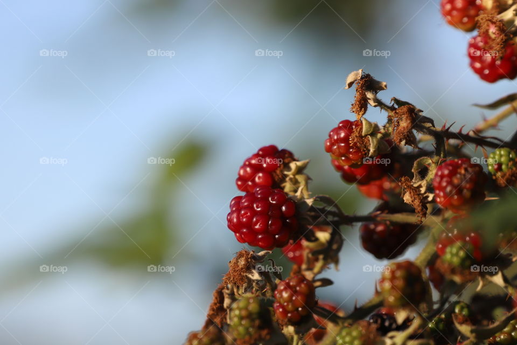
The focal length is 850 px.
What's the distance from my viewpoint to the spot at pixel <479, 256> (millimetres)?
181 mm.
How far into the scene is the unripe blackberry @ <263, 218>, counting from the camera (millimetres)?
205 mm.
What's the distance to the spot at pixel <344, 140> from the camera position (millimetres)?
214 mm.
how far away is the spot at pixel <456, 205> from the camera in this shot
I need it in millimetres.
181 mm.
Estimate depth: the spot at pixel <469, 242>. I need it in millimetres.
179 mm.
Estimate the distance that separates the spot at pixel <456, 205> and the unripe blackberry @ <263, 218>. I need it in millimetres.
48 mm.
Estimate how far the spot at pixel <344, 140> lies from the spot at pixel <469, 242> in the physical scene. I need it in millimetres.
48 mm.
